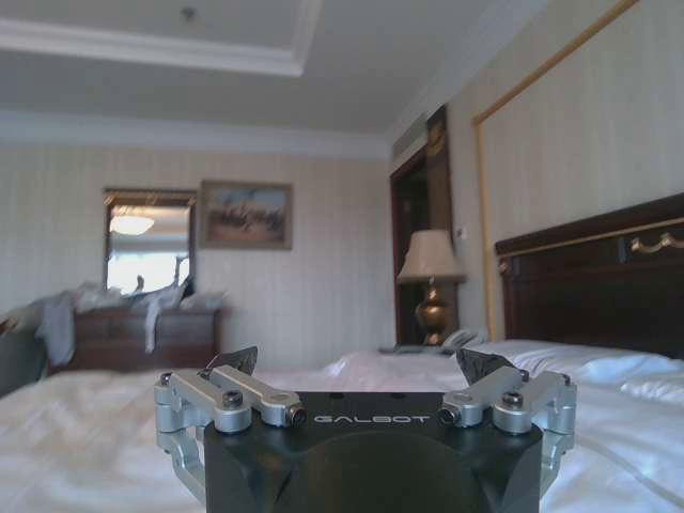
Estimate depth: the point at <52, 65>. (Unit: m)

Estimated at 2.756 m.

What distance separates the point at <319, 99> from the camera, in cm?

That's 336.8 cm.

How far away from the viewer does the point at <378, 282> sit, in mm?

About 3981 mm.

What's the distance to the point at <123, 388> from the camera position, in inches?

54.2 in.

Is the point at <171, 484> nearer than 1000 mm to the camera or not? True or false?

true

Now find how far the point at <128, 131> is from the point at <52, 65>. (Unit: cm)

Around 86.8 cm, point to point.

